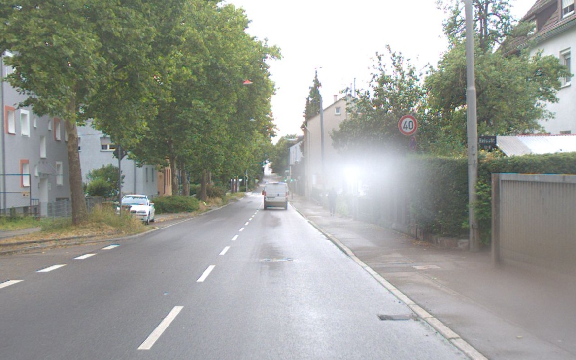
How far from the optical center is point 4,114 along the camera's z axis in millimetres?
42661

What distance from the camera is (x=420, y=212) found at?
74.6 feet

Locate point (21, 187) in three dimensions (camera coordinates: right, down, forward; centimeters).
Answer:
(-1517, 44, 4542)

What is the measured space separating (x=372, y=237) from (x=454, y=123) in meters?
4.80

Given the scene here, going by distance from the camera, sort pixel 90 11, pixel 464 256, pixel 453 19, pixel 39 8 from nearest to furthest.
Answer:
pixel 464 256, pixel 39 8, pixel 90 11, pixel 453 19

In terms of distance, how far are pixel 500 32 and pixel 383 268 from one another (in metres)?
13.7

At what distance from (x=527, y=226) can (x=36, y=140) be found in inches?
1570

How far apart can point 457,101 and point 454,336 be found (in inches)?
765

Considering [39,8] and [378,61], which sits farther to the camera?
[378,61]

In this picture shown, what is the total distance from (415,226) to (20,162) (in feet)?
92.1

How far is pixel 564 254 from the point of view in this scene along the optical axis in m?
12.3

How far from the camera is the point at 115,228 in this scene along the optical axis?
26.7m

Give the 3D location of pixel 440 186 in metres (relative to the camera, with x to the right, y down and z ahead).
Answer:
(3.92, 0.16, 20.36)

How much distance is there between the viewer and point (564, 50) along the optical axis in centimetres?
3010

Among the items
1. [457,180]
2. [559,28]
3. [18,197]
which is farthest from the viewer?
[18,197]

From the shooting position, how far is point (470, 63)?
62.8ft

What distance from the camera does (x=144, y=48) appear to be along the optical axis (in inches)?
1014

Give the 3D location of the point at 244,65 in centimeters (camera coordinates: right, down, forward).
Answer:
(-278, -691, 5050)

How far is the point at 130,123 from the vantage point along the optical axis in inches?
1244

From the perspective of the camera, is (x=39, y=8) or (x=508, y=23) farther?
(x=508, y=23)

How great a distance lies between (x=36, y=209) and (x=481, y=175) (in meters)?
35.7

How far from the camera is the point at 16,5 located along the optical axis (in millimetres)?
21176

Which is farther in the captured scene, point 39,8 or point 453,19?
point 453,19
